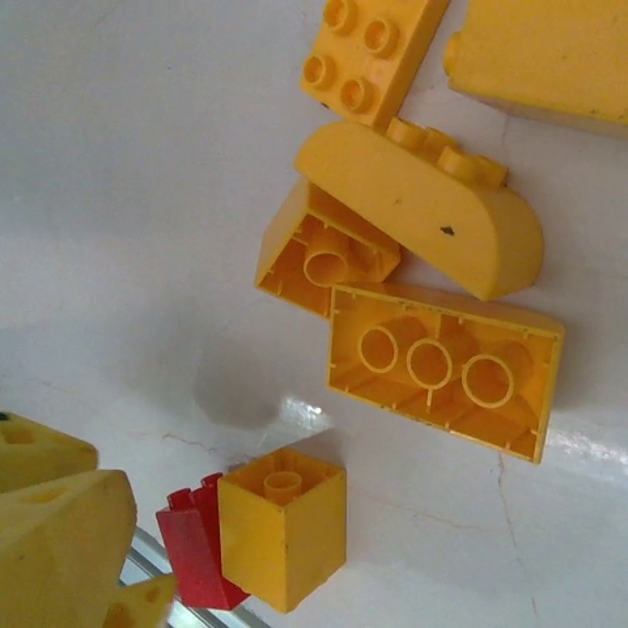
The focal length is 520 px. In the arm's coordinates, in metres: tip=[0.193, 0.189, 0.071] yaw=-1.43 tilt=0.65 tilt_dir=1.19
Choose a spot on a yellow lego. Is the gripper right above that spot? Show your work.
Yellow lego: at (463, 365)
Going straight down, the gripper lands at: (475, 430)
Offset right in the image ≈ -0.005 m
Offset up in the image ≈ 0.015 m
Image right, in the arm's axes = (cos(yaw), sin(yaw)) = (cos(-1.43), sin(-1.43)) = (0.140, -0.990)
Image up, in the arm's axes = (-sin(yaw), cos(yaw)) = (0.990, 0.140)
Move = offset right * image right + offset up * image up = -0.005 * (0.140, -0.990) + 0.015 * (0.990, 0.140) = (0.014, 0.007) m
Goal = tip + move = (0.193, 0.189) + (0.014, 0.007) = (0.207, 0.196) m
Distance to move = sqrt(0.014^2 + 0.007^2) = 0.016 m
Lined up (within 0.02 m)? 0.016 < 0.02, so yes
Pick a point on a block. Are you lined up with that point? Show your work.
Block: at (283, 503)
Going straight down, the gripper lands at: (475, 430)
Offset right in the image ≈ -0.065 m
Offset up in the image ≈ -0.038 m
Image right, in the arm's axes = (cos(yaw), sin(yaw)) = (cos(-1.43), sin(-1.43)) = (0.140, -0.990)
Image up, in the arm's axes = (-sin(yaw), cos(yaw)) = (0.990, 0.140)
Move = offset right * image right + offset up * image up = -0.065 * (0.140, -0.990) + (-0.038) * (0.990, 0.140) = (-0.047, 0.059) m
Goal = tip + move = (0.193, 0.189) + (-0.047, 0.059) = (0.146, 0.248) m
Distance to move = sqrt((-0.047)^2 + 0.059^2) = 0.075 m
Lined up (within 0.02 m)? 0.075 >= 0.02, so no
